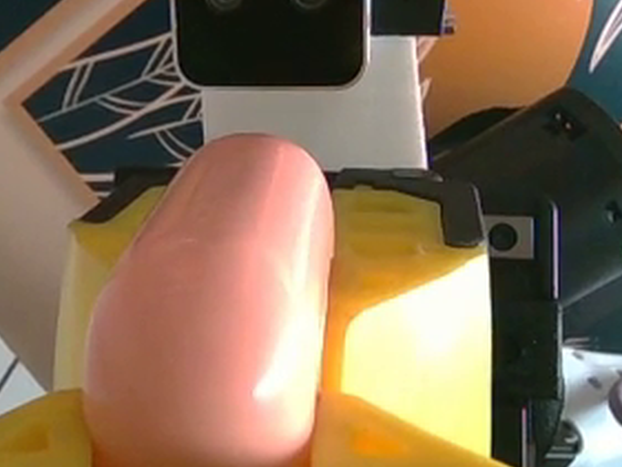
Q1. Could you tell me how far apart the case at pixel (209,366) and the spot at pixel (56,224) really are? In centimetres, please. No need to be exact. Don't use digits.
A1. sixty-seven centimetres

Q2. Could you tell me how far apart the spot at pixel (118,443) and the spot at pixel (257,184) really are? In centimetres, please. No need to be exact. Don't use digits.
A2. three centimetres

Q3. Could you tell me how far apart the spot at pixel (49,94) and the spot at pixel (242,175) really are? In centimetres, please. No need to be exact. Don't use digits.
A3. sixty-three centimetres

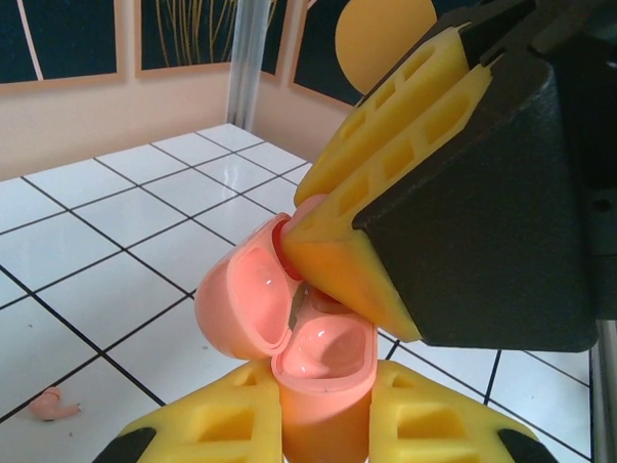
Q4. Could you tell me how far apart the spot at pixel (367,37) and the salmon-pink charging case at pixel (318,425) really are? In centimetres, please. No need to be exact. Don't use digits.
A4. seventy-one centimetres

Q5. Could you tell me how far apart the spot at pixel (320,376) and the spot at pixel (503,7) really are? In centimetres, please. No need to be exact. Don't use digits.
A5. nine centimetres

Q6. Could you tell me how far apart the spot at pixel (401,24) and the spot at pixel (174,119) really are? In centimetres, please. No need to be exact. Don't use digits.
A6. forty-one centimetres

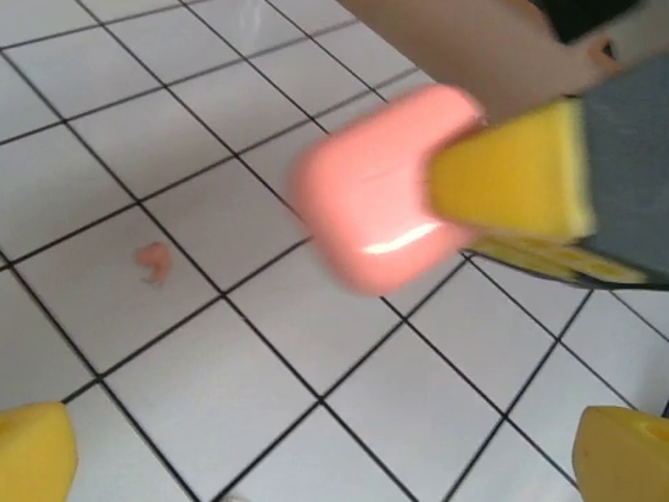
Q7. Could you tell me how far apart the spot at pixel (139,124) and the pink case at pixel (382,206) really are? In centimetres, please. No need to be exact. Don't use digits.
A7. thirty-eight centimetres

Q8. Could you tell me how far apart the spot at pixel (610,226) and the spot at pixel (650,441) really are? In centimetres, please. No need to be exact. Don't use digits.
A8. seven centimetres

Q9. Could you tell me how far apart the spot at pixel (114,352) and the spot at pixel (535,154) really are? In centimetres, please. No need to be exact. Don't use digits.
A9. thirty centimetres

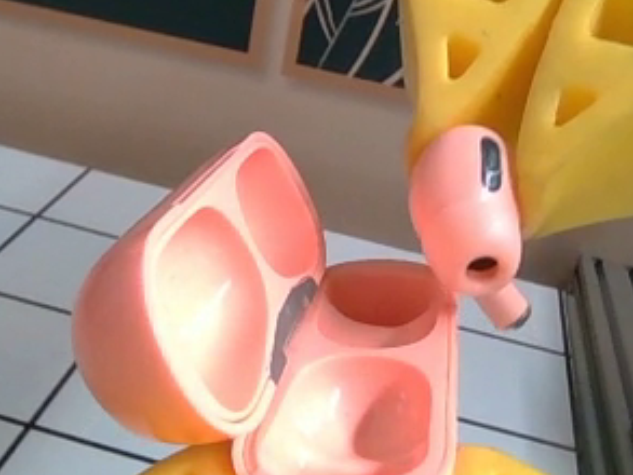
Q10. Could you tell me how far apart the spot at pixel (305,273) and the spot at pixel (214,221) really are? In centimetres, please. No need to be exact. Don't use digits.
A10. two centimetres

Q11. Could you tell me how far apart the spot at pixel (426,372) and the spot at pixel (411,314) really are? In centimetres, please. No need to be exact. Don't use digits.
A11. two centimetres

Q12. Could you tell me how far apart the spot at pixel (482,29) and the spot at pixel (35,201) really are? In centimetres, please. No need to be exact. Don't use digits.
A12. fifty-nine centimetres

